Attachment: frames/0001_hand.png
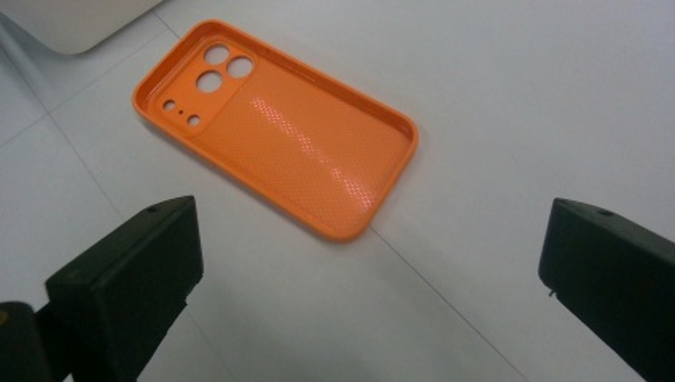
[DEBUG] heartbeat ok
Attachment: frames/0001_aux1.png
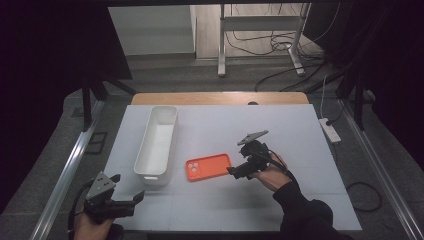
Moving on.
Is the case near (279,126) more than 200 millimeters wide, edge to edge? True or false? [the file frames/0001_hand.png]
False
